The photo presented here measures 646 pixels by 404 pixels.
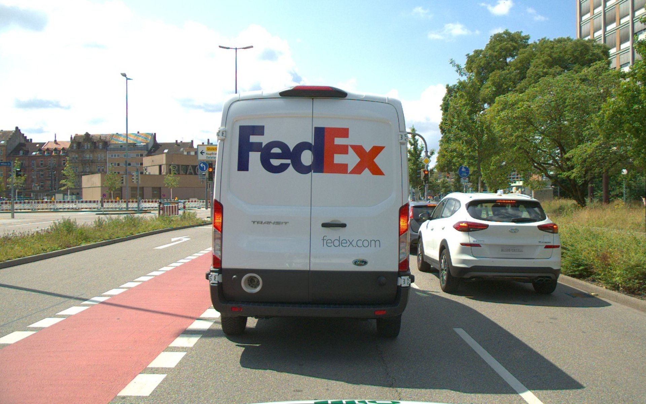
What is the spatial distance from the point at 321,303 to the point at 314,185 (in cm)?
107

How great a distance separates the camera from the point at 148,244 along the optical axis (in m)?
16.9

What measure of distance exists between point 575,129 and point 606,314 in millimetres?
24990

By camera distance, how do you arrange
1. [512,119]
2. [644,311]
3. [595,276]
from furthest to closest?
[512,119]
[595,276]
[644,311]

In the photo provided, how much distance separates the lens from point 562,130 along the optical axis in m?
31.5

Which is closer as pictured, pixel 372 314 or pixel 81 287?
pixel 372 314

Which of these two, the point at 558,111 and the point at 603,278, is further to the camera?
the point at 558,111

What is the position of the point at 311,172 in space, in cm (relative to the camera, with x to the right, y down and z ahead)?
(-16, -24, 518)

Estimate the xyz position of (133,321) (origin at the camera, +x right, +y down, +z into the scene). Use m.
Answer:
(-2.41, 1.44, 6.71)

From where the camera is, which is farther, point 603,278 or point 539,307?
point 603,278

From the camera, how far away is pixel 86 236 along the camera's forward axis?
1628 centimetres

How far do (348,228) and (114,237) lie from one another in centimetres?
1419

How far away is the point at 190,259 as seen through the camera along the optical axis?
13.1 m

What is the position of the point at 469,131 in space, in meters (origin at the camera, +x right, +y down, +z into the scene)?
(5.11, -2.32, 19.64)

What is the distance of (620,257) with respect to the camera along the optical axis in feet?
29.5

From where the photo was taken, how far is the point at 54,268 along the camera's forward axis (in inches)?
444

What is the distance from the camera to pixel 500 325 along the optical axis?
674cm

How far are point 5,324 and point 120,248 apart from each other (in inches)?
368

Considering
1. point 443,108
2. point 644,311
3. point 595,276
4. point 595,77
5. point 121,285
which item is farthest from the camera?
point 443,108

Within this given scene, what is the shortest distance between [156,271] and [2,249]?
4225 mm

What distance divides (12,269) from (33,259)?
1271 mm

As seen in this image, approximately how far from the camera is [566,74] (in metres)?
32.0

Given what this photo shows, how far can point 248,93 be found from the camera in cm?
532
